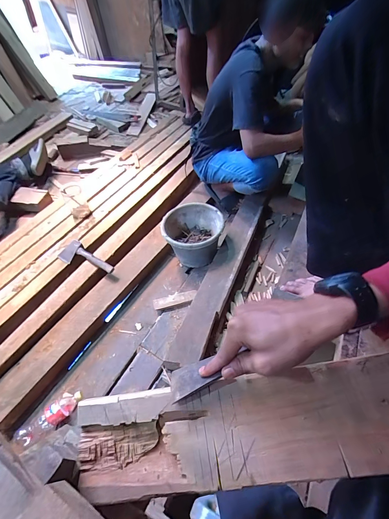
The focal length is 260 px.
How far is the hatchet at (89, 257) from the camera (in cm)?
116.5
